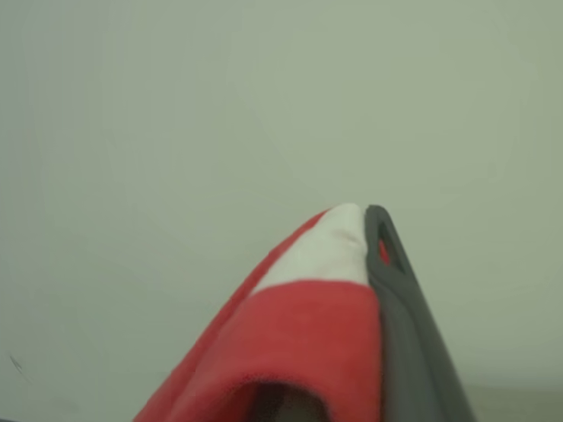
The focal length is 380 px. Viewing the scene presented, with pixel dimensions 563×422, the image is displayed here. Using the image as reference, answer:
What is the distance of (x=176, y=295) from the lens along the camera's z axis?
0.640 metres

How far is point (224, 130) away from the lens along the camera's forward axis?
0.548 m

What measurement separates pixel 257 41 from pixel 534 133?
0.397 m

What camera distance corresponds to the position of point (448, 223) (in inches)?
20.79

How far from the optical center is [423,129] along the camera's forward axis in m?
0.496

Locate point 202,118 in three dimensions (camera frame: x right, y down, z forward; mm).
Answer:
(-106, -131, 548)

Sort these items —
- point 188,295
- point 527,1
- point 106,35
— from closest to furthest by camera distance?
point 527,1 < point 106,35 < point 188,295

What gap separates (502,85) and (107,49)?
0.533 metres

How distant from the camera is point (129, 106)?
55.9 cm

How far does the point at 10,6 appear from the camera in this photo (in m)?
0.542

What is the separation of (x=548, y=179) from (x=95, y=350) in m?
0.776

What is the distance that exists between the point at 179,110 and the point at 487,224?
47.0 centimetres

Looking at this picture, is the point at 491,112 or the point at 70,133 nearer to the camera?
the point at 491,112

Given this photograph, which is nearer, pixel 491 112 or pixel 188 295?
pixel 491 112

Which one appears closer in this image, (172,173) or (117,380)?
(172,173)

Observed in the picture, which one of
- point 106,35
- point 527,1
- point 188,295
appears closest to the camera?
point 527,1

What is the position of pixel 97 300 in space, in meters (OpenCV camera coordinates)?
(-0.292, 0.145, 0.664)

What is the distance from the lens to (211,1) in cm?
49.9

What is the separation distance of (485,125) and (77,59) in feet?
1.851

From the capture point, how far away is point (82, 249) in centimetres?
63.9

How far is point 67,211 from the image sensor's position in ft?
2.044

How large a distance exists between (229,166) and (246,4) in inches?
8.49

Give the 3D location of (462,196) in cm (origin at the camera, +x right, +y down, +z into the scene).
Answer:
(26.2, -2.1, 51.2)
